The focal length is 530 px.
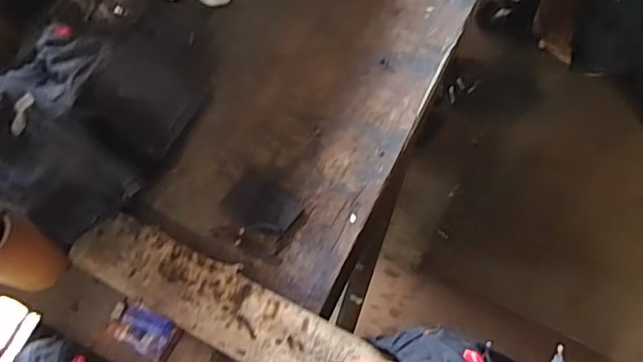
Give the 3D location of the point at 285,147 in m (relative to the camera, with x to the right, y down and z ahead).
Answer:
(-0.056, -0.053, 0.856)

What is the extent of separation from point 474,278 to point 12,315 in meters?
1.18

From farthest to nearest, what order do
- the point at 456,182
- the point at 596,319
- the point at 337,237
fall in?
1. the point at 456,182
2. the point at 596,319
3. the point at 337,237

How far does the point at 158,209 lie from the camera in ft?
2.77

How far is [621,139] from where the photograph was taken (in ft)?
5.02

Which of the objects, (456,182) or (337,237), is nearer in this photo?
(337,237)

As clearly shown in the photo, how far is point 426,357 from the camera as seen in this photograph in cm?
56.8

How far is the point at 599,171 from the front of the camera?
4.934 ft

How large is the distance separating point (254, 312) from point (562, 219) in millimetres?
1093

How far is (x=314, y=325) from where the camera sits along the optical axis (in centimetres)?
70.9

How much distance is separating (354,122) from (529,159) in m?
0.83

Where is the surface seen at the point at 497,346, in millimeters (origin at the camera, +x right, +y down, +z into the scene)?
(510, 479, 1499)

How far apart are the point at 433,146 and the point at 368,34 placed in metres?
0.89

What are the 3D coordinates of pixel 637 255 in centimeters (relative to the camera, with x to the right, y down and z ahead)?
(92.4, 21.7, 148.5)

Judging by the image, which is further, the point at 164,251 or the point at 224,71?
the point at 224,71

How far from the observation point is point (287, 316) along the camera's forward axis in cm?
72.0

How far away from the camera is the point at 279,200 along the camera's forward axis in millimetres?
815

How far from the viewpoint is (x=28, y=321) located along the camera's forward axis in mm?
1258

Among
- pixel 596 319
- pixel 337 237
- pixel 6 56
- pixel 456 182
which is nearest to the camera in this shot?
pixel 337 237

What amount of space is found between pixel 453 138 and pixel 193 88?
1.05 meters

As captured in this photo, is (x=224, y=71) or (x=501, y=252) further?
(x=501, y=252)

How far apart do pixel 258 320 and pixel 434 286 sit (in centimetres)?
93.4

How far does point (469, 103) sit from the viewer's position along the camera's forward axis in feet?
5.74
